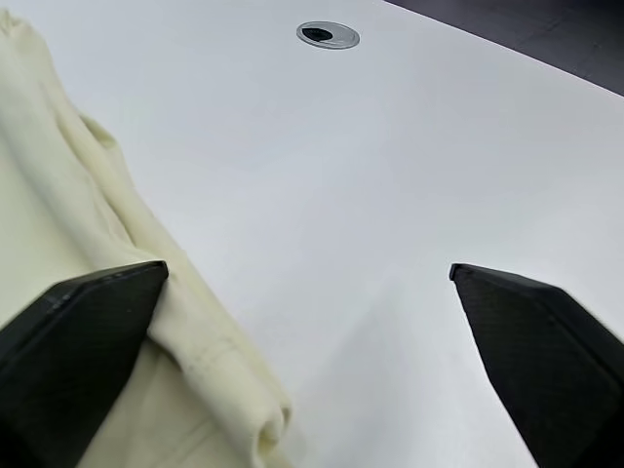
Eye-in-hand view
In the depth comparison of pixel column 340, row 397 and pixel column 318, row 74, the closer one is pixel column 340, row 397.
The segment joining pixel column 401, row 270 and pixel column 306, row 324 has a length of 2.0 inches.
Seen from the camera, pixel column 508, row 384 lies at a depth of 2.8 inches.
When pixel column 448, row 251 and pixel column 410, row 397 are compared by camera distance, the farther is pixel column 448, row 251.
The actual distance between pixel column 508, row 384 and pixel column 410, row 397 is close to 1.6 inches.
